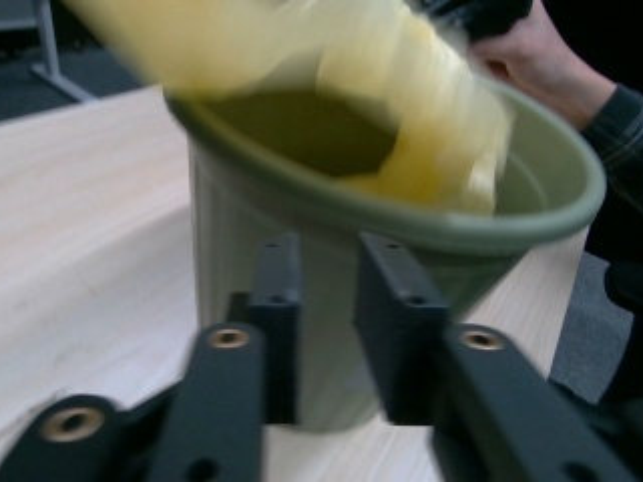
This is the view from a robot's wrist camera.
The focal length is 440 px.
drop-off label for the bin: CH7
Ranking the point at (x=29, y=87) and the point at (x=477, y=151) by distance from the camera, which comes out farther? Reply in plain English. -> Of the two, the point at (x=29, y=87) and the point at (x=477, y=151), the farther is the point at (x=29, y=87).
Between the blurred bag at pixel (x=424, y=99) and the point at (x=563, y=370), which is at greater depth? Reply in plain English. -> Comparing the blurred bag at pixel (x=424, y=99) with the point at (x=563, y=370), the object at greater depth is the point at (x=563, y=370).
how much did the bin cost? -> can't tell the price of the bin from a photo.
Say the depth of the point at (x=503, y=67). Report lengths in mm. Reply in plain English. -> The point at (x=503, y=67) is at a depth of 436 millimetres.
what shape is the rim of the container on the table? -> it's rounded, like an oval from this angle.
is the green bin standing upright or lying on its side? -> standing upright
I'd like the distance from the camera to the point at (x=330, y=139). Report lengths in mm. Reply in plain English. -> The distance between the lens and the point at (x=330, y=139) is 302 millimetres.
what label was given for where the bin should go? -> CH7
